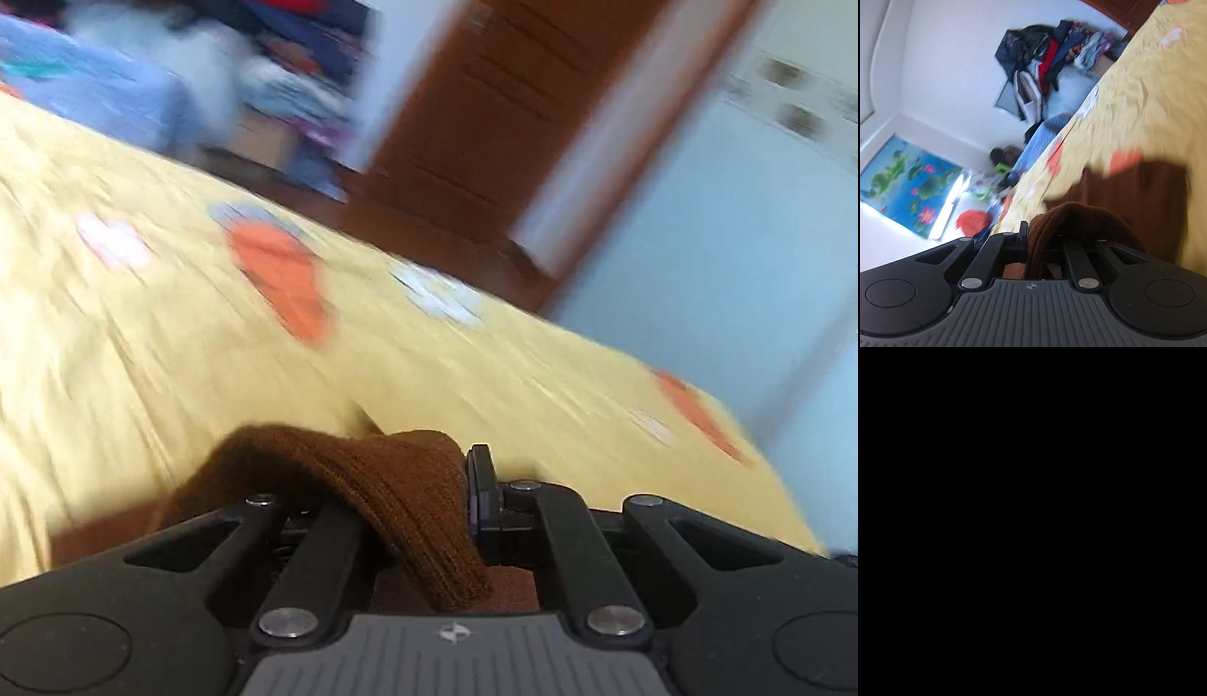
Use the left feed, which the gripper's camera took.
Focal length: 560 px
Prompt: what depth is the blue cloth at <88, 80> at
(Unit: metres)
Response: 0.571 m

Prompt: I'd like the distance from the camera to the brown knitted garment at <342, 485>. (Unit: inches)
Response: 3.9 in

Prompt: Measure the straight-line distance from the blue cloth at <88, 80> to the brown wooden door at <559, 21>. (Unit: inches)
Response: 88.6 in

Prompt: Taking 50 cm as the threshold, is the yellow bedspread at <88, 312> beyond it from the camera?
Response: no

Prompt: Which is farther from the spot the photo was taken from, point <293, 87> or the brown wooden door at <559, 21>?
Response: the brown wooden door at <559, 21>

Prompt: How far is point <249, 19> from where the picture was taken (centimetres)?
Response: 152.3 cm

